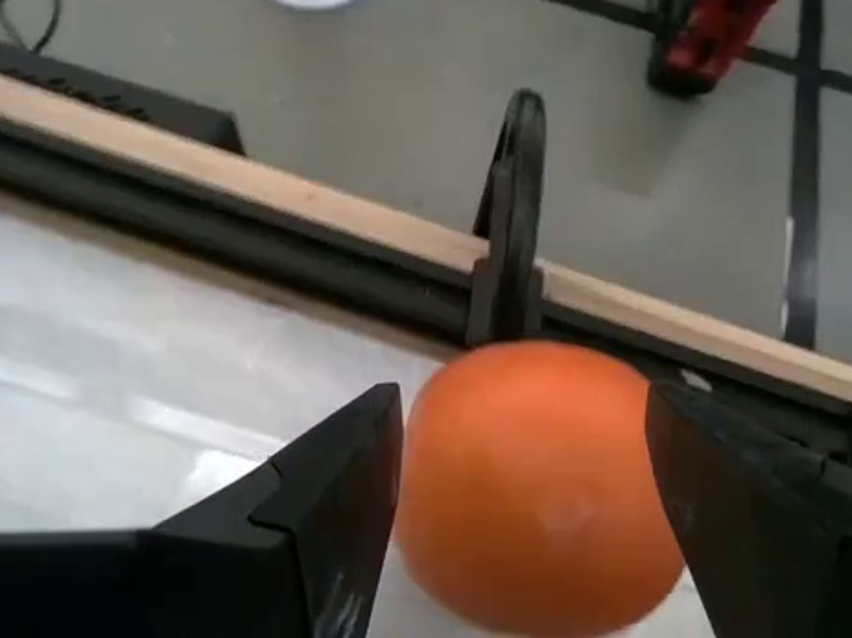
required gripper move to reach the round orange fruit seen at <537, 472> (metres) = right: 0.004, down: 0.025, forward: 0.015
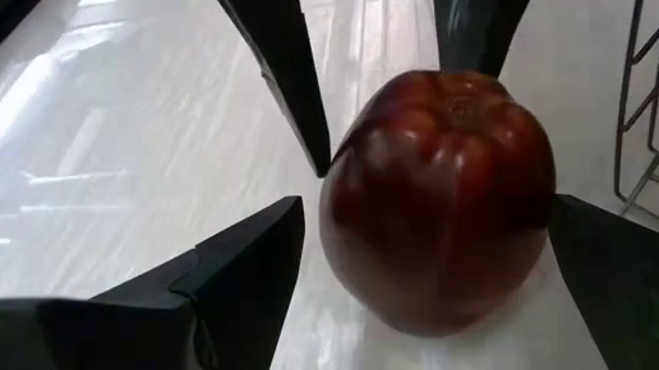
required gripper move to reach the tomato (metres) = right: 0.002, up: 0.010, back: 0.012
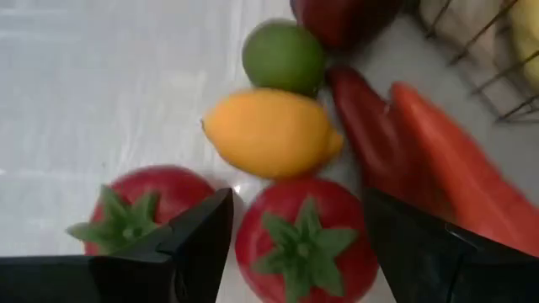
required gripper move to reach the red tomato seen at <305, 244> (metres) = right: 0.004, down: 0.023, forward: 0.002
